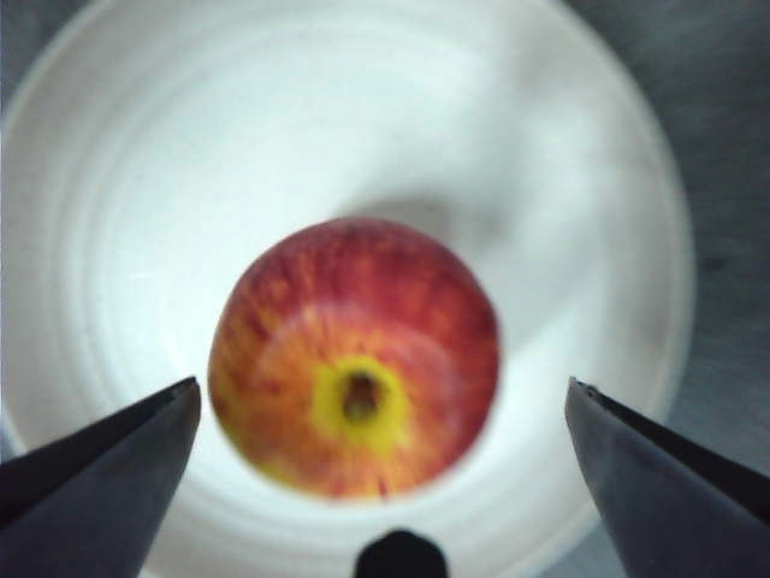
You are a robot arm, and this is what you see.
Operator: how far left or right do the fingers have to go to be in line with the plate seen at <361, 108>
Answer in centimeters. Roughly is fine. Reply in plain English.
Robot: 1 centimeter left, more or less.
Operator: How far does the hand have to reach forward to get level with the plate seen at <361, 108>, in centimeters? Roughly is fine. Reply in plain English.
Robot: About 6 centimeters, forward only.
Operator: To line the hand up with the apple seen at <356, 357>, how far left or right, and how far up or down, in centimeters? Roughly is fine. Reply in plain English.
Robot: It needs 1 centimeter left and 2 centimeters up.
Operator: What's the distance to the apple seen at <356, 357> from the camera position, in centimeters? Roughly is fine. Reply in plain English.
Robot: Depth: 11 centimeters.
